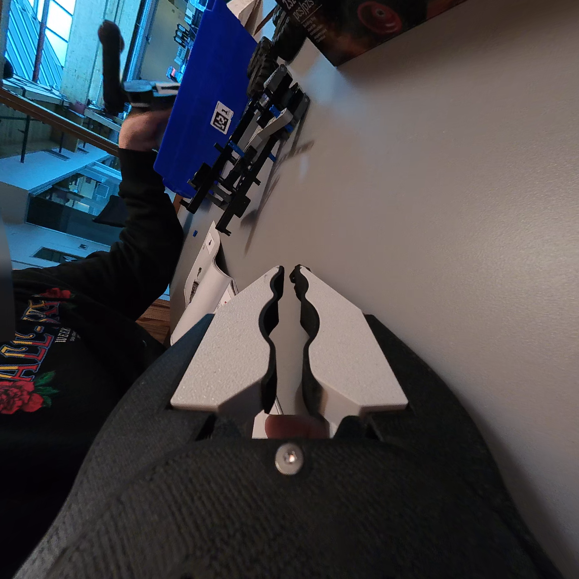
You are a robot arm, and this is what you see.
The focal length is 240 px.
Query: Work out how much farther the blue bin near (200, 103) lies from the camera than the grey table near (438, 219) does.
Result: Depth difference is 29.5 cm.
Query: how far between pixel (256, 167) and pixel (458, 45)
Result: That's roughly 17.5 cm.
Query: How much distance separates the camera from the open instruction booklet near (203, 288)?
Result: Roughly 28.6 cm from the viewpoint.
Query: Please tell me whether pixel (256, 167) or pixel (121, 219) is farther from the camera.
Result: The more distant is pixel (121, 219).
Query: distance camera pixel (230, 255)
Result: Estimated at 30.3 cm.
